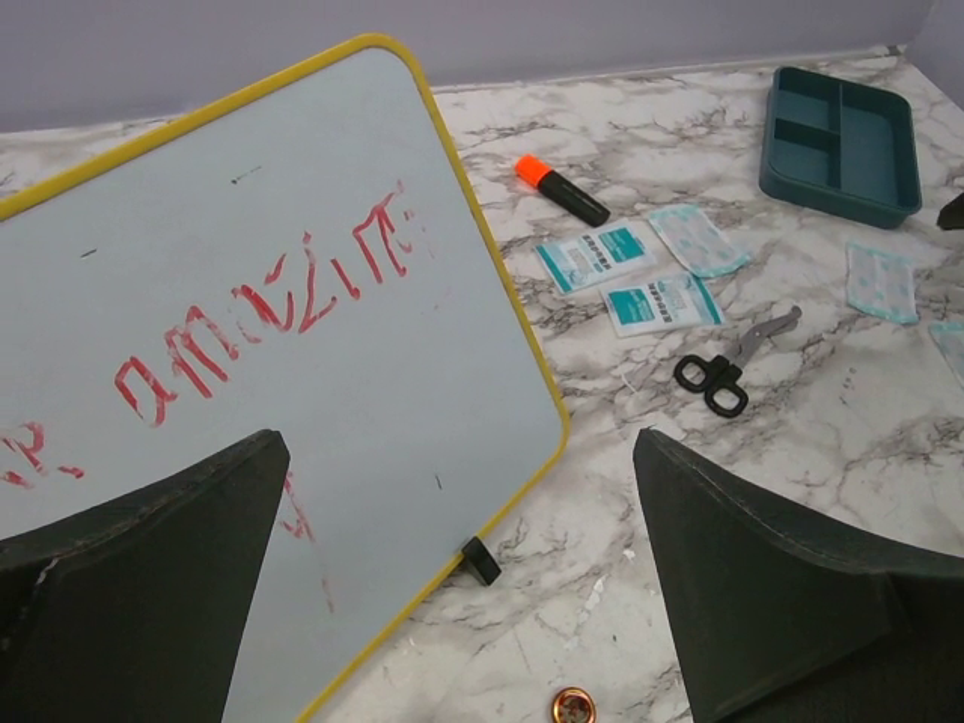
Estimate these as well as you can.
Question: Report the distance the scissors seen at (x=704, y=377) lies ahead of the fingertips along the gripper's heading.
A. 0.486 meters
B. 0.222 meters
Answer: B

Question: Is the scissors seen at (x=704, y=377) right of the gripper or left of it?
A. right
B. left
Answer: A

